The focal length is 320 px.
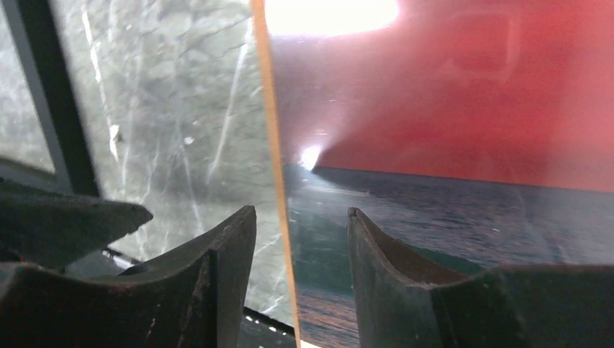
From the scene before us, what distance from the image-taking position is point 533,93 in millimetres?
121

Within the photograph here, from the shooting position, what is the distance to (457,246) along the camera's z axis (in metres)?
0.156

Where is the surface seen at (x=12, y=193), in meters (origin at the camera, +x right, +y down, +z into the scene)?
(-0.161, 0.011, 0.167)

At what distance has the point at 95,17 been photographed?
0.701 ft

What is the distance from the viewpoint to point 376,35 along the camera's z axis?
0.138 meters

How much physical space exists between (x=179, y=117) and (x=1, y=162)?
29.0 centimetres

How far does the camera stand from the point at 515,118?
12.6cm

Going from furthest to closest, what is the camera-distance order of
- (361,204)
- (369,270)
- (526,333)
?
1. (361,204)
2. (369,270)
3. (526,333)

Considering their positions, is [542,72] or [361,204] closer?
[542,72]

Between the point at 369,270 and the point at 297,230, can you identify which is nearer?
the point at 369,270

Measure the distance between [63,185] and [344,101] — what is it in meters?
0.268

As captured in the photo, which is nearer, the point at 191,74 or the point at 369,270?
the point at 369,270

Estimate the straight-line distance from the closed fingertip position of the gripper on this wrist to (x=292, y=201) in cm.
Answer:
4.4

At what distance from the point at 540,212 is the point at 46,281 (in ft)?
0.533

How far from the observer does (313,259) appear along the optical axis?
0.658 ft

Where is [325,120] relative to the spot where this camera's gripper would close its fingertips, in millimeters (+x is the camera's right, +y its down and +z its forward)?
(12, -45, 14)

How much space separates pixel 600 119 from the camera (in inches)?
4.52

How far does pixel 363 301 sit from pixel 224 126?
0.468 feet

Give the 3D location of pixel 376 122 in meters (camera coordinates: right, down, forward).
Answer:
(0.031, -0.024, 0.152)

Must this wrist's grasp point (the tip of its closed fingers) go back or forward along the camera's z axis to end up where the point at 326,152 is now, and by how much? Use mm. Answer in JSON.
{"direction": "forward", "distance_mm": 21}

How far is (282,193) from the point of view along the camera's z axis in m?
0.194

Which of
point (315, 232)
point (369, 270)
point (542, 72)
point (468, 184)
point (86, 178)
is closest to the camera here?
point (369, 270)

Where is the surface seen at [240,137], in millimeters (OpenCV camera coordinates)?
(-45, -22, 195)

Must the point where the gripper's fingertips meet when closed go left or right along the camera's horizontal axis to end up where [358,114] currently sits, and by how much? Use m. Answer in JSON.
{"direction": "right", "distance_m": 0.028}

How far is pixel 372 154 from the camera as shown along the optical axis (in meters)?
0.159

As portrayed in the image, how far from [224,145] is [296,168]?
0.054 m

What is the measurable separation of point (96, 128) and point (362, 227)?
0.824 feet
